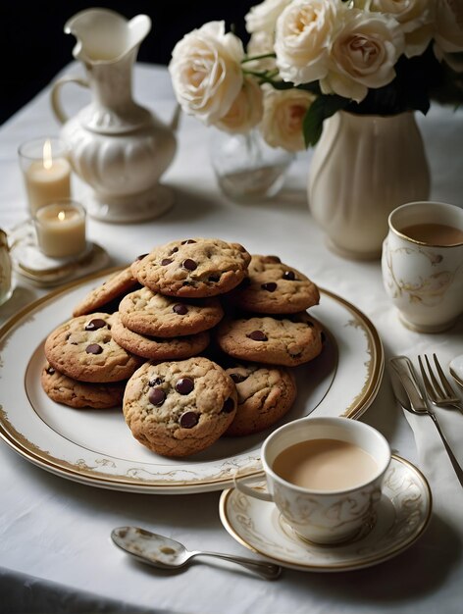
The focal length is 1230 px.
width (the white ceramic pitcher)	120 mm.
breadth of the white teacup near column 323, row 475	83 mm.
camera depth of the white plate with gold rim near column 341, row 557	810 mm.
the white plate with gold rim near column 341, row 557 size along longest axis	134 mm.
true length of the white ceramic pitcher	217 mm.
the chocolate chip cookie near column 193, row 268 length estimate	91 mm.
